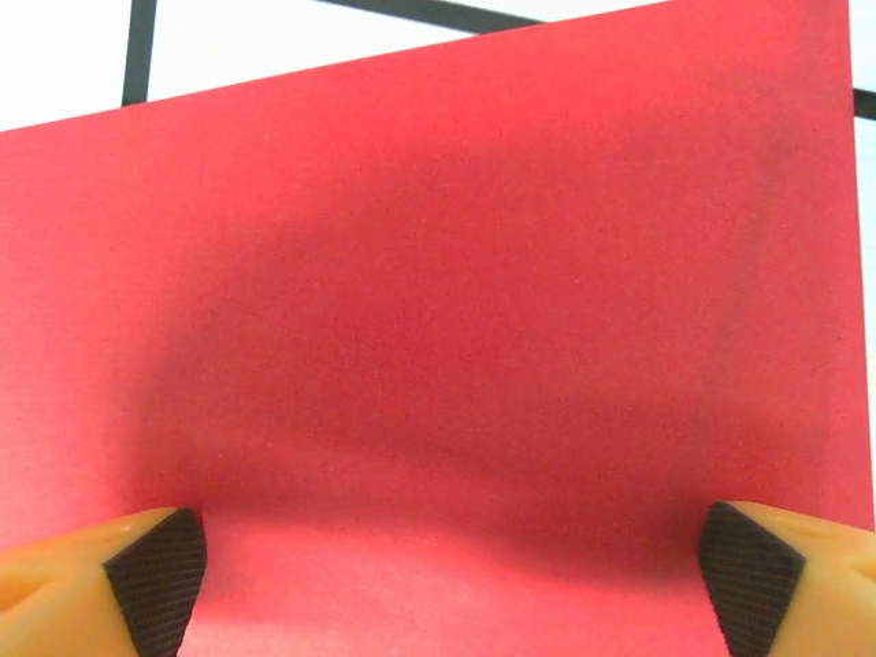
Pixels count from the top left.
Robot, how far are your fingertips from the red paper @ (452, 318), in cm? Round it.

4 cm

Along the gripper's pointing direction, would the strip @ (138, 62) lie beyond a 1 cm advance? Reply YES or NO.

YES

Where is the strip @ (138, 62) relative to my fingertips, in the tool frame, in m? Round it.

0.05 m to the left, 0.07 m up, 0.02 m forward

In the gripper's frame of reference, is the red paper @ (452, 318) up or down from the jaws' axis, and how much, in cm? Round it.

4 cm up

